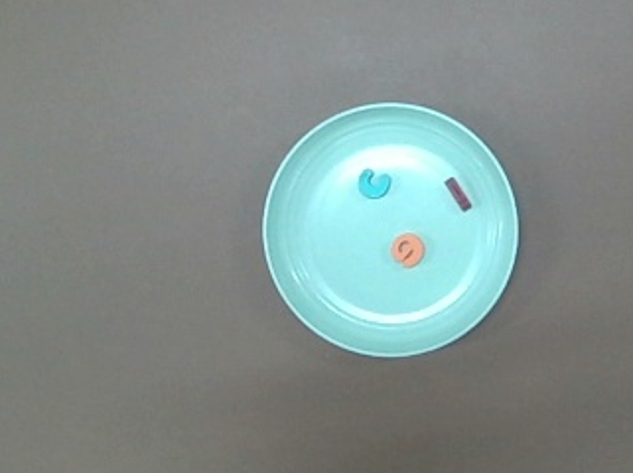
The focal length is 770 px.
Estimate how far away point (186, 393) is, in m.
0.63
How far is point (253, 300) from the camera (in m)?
0.62
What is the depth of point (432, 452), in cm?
62.5
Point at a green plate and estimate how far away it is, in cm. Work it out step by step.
Pixel: (361, 184)
Opposite edges: (301, 140), (481, 320)
Size in pixels = sqrt((481 - 301)^2 + (320 - 140)^2) = 255 px
True size ≈ 19.8 cm
Distance = focal length * true size / size in pixels = 770 * 19.8 / 255 = 59.8 cm
